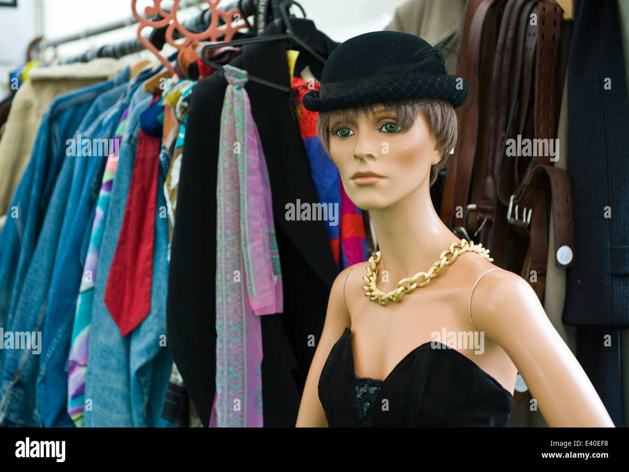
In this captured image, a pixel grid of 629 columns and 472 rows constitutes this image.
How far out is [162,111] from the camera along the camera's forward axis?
5.50ft

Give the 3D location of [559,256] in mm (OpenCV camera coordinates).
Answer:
(519, 43, 1236)

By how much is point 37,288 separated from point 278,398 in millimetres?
911

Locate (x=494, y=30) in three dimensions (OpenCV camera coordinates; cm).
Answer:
(45, -51, 144)

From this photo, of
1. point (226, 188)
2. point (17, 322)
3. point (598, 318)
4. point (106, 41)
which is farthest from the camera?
point (106, 41)

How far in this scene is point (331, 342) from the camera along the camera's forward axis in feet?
3.37

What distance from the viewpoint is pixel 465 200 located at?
1.40 m

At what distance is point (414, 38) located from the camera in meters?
0.86

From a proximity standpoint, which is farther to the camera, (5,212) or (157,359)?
(5,212)

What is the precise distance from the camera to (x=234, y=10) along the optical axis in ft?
5.85

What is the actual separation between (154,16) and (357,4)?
696 mm

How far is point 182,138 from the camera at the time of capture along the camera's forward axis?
1.55 meters

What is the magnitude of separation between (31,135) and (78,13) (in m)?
1.05

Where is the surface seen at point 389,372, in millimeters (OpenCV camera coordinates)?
(114, 208, 887)

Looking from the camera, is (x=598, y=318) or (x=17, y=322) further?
(x=17, y=322)

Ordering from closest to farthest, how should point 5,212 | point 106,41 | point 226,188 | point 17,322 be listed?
point 226,188
point 17,322
point 5,212
point 106,41

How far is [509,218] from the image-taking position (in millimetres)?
1326

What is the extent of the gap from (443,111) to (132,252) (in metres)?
1.05

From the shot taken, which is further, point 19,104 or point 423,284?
point 19,104

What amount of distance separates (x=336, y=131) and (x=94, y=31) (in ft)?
6.40

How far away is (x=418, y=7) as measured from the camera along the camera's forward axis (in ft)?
5.45

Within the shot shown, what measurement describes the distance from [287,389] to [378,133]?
75cm

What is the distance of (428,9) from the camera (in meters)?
1.64
